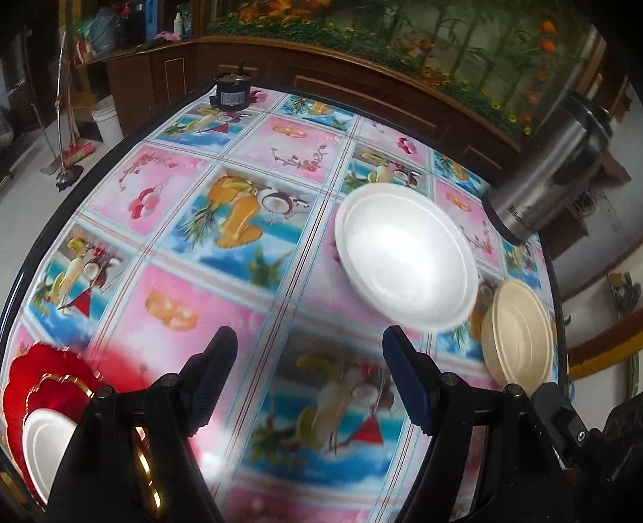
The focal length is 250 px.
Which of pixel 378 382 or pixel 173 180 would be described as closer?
pixel 378 382

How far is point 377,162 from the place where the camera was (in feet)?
1.120

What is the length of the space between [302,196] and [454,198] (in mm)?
259

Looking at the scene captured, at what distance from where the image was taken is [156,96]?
926 mm

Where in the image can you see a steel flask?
[550,169]

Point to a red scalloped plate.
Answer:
(36, 373)

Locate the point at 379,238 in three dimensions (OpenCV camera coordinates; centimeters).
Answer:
(7.4, -2.7, 25.4)

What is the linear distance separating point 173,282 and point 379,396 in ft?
0.683

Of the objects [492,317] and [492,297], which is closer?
[492,317]

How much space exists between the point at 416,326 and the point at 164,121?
1.488ft

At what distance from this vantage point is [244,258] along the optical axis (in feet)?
0.740

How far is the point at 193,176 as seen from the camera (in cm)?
26.3

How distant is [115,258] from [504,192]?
55.2 centimetres

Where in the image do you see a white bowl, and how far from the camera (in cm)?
(405, 258), 25.6 cm

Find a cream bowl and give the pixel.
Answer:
(519, 334)

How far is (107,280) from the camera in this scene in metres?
0.184

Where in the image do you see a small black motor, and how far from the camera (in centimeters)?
[232, 93], 31.8 centimeters

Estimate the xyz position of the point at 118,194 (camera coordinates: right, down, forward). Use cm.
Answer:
(-23.7, -8.6, 23.1)

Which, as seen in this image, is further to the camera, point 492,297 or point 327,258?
point 492,297

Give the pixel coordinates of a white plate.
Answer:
(44, 447)

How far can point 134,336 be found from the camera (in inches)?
6.65

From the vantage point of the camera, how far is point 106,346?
157 mm

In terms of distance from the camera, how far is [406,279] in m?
0.249
